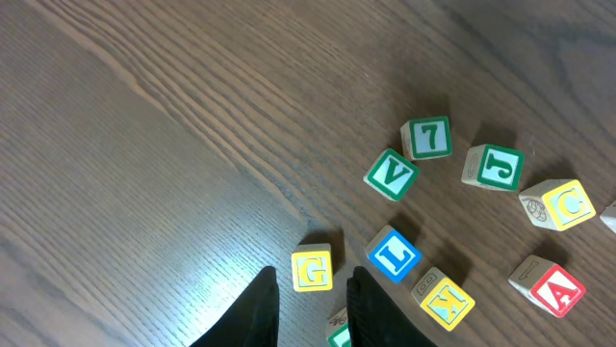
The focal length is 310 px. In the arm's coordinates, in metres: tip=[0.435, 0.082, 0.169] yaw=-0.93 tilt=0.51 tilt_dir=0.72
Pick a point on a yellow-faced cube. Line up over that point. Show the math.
Yellow-faced cube: pixel (311, 256)
Going straight down, the gripper lands at: (318, 223)
Error right in the image ≈ -0.004 m
Error up in the image ≈ -0.022 m
Image right, in the arm's axes = (cos(yaw), sin(yaw)) = (cos(-0.93), sin(-0.93)) = (0.598, -0.802)
Image up, in the arm's axes = (-sin(yaw), cos(yaw)) = (0.802, 0.598)
Move = error right * image right + error up * image up = -0.004 * (0.598, -0.802) + (-0.022) * (0.802, 0.598) = (-0.020, -0.010) m
Target = tip + move = (0.435, 0.082) + (-0.020, -0.010) = (0.415, 0.072) m
Length of the move = sqrt((-0.020)^2 + (-0.010)^2) = 0.022 m
Lined up already (within 0.02 m)? 0.022 >= 0.02, so no
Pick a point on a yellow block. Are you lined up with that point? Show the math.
Yellow block: pixel (448, 304)
Going straight down, the gripper lands at: (318, 223)
Error right in the image ≈ 0.098 m
Error up in the image ≈ -0.056 m
Image right, in the arm's axes = (cos(yaw), sin(yaw)) = (cos(-0.93), sin(-0.93)) = (0.598, -0.802)
Image up, in the arm's axes = (-sin(yaw), cos(yaw)) = (0.802, 0.598)
Move = error right * image right + error up * image up = 0.098 * (0.598, -0.802) + (-0.056) * (0.802, 0.598) = (0.014, -0.112) m
Target = tip + move = (0.435, 0.082) + (0.014, -0.112) = (0.449, -0.030) m
Length of the move = sqrt(0.014^2 + (-0.112)^2) = 0.113 m
Lined up (within 0.02 m)? 0.113 >= 0.02, so no
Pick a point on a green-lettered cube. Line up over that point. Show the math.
Green-lettered cube: pixel (390, 177)
Going straight down, the gripper lands at: (318, 223)
Error right in the image ≈ 0.055 m
Error up in the image ≈ 0.039 m
Image right, in the arm's axes = (cos(yaw), sin(yaw)) = (cos(-0.93), sin(-0.93)) = (0.598, -0.802)
Image up, in the arm's axes = (-sin(yaw), cos(yaw)) = (0.802, 0.598)
Move = error right * image right + error up * image up = 0.055 * (0.598, -0.802) + 0.039 * (0.802, 0.598) = (0.064, -0.021) m
Target = tip + move = (0.435, 0.082) + (0.064, -0.021) = (0.499, 0.061) m
Length of the move = sqrt(0.064^2 + (-0.021)^2) = 0.067 m
Lined up already (within 0.02 m)? 0.067 >= 0.02, so no
